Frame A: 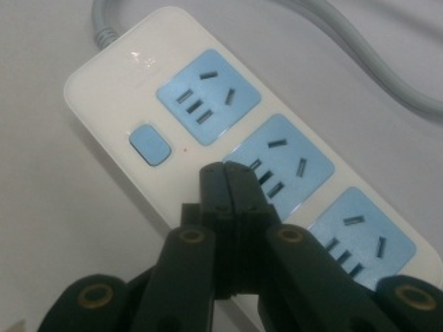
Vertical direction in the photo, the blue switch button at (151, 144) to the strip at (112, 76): up.
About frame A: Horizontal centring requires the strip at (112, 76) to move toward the right.
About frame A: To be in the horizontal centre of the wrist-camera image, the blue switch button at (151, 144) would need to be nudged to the right.
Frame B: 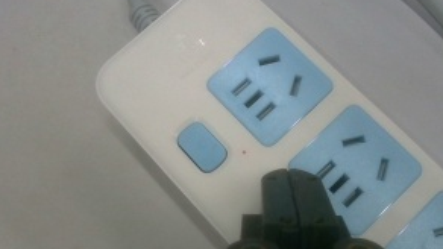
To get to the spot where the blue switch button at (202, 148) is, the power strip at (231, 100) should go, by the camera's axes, 10 mm left, 17 mm down and 3 mm back.
